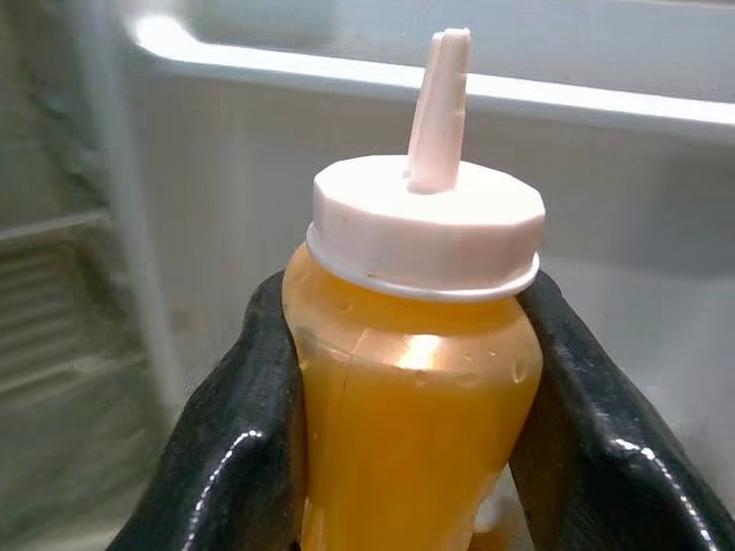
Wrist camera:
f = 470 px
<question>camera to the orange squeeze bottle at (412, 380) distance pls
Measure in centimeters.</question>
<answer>~5.7cm</answer>
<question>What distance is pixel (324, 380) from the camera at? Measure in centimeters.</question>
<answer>~6.1cm</answer>
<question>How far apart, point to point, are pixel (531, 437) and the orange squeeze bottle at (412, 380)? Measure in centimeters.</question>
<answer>~2.6cm</answer>
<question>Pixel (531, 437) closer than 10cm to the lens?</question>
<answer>yes</answer>
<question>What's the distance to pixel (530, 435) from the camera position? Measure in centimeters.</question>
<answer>~7.0cm</answer>
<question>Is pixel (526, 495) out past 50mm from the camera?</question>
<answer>yes</answer>
